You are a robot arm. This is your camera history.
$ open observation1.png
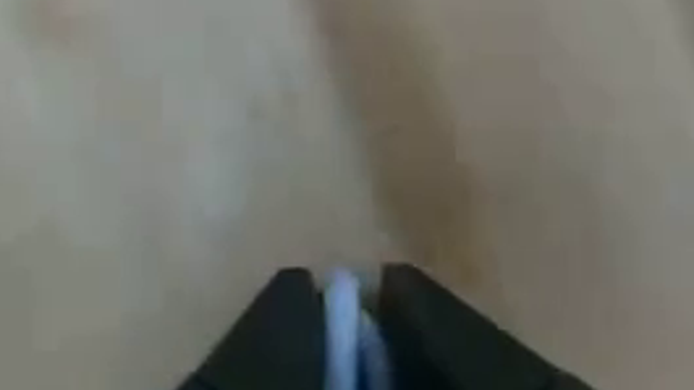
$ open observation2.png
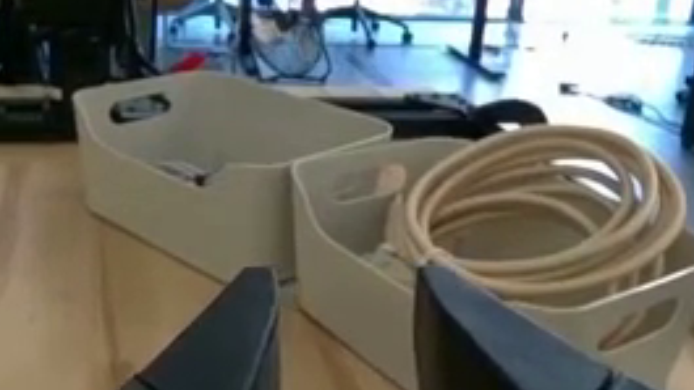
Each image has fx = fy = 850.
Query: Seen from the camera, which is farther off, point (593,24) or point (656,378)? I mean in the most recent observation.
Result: point (593,24)
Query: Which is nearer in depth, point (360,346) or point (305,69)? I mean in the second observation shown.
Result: point (360,346)
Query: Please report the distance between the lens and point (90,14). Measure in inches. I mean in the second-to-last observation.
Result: 4.3 inches
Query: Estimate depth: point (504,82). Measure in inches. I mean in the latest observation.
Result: 161.5 inches
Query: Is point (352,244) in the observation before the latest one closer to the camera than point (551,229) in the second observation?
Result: yes
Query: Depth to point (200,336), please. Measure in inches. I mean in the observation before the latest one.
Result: 4.3 inches
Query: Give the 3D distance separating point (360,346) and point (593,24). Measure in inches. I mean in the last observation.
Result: 181.8 inches
